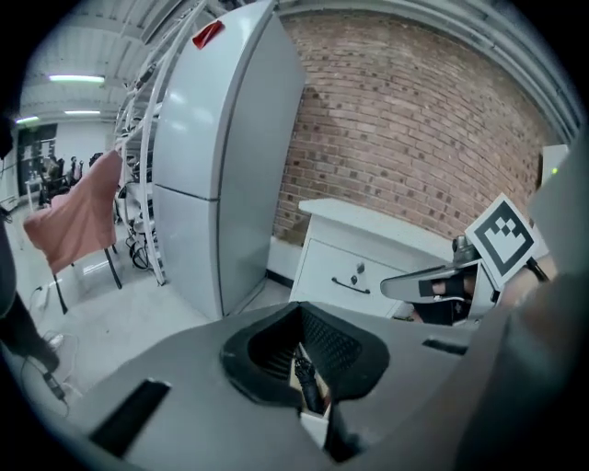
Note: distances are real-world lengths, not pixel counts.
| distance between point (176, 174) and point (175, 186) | 46 millimetres. |
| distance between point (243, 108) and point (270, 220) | 627 millimetres. |
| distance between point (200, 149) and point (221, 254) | 399 millimetres. |
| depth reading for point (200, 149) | 347 millimetres. |
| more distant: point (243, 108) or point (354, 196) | Point (354, 196). |
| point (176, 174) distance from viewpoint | 406 millimetres. |
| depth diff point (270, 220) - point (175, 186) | 466 millimetres. |
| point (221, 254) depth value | 539 millimetres. |
